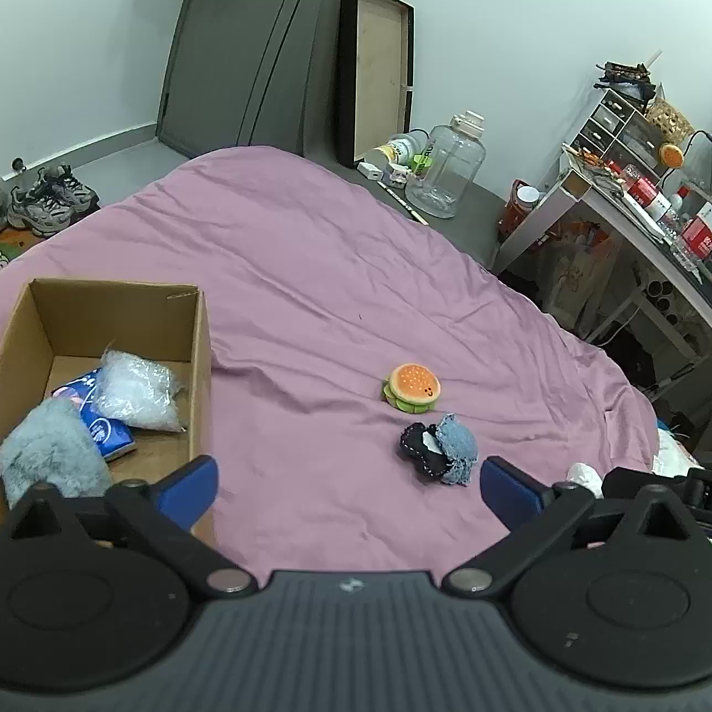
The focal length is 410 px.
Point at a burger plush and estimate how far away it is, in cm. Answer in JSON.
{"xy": [410, 388], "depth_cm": 38.9}
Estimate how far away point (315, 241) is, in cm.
52.0
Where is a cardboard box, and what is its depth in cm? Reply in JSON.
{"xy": [63, 323], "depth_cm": 28.4}
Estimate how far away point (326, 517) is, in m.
0.306
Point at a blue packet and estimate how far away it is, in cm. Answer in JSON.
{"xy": [112, 438], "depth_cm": 26.9}
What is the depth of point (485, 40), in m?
0.757
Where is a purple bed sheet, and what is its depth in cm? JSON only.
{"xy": [324, 287], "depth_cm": 47.8}
